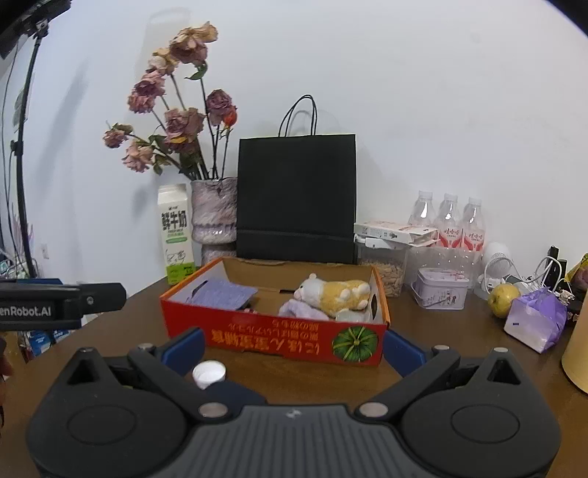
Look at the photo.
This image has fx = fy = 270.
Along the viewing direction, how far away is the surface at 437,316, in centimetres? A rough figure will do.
Looks like 46cm.
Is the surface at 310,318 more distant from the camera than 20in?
no
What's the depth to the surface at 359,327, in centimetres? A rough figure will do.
Estimated at 32cm.
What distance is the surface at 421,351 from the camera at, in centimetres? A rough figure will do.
Close to 9cm.
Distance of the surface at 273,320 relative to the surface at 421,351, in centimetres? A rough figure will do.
Just about 26cm.
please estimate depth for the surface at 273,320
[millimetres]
About 341mm from the camera.
